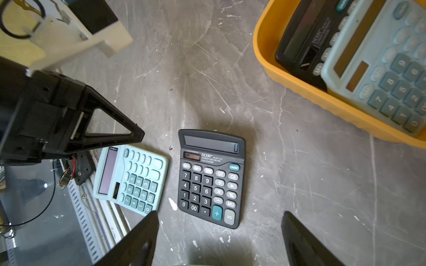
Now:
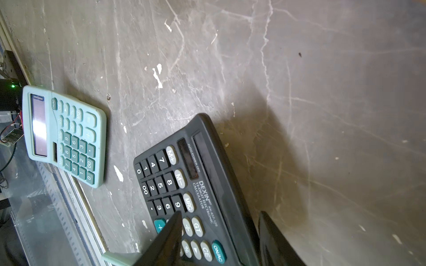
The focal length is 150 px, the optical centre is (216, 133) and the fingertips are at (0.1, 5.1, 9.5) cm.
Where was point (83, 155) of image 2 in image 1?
[145, 191]
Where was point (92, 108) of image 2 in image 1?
[159, 155]
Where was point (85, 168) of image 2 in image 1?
[144, 201]
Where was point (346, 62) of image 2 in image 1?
[318, 135]
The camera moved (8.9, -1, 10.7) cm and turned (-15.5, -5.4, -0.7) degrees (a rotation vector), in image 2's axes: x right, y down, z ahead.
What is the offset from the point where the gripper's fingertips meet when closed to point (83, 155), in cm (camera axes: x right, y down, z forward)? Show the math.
In image 1: (145, 191)
Lens distortion: small
Without the rotation = (145, 191) rotated by (15.5, 5.4, 0.7) degrees = (165, 146)
Parallax in x = 165 - 83 = 82 px
Pixels from centre = 165 - 216 = -51 px
Depth = (focal length · move right - pixels from centre · move ahead) / parallax = (150 · 8.9 - (-51) · 10.7) / 82 = (1335 - (-545.7)) / 82 = 1880.7 / 82 = 22.9 cm
Right of the camera ≈ -20.6 cm
Down from the camera ≈ 3.2 cm
From the fingertips = (right, down, depth) - fingertips = (-20.6, 3.2, 22.9) - (0.1, 5.1, 9.5) = (-20.7, -1.9, 13.4) cm
Is that point where the fingertips would close? no
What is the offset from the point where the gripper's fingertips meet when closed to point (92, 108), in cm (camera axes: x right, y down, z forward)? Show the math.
In image 1: (159, 155)
Lens distortion: small
Without the rotation = (159, 155) rotated by (15.5, 5.4, 0.7) degrees = (175, 113)
Parallax in x = 175 - 92 = 83 px
Pixels from centre = 175 - 216 = -41 px
Depth = (focal length · move right - pixels from centre · move ahead) / parallax = (150 · 8.9 - (-41) · 10.7) / 83 = (1335 - (-438.7)) / 83 = 1773.7 / 83 = 21.4 cm
Right of the camera ≈ -17.9 cm
Down from the camera ≈ -3.4 cm
From the fingertips = (right, down, depth) - fingertips = (-17.9, -3.4, 21.4) - (0.1, 5.1, 9.5) = (-18.0, -8.5, 11.9) cm
Is that point where the fingertips would close? no
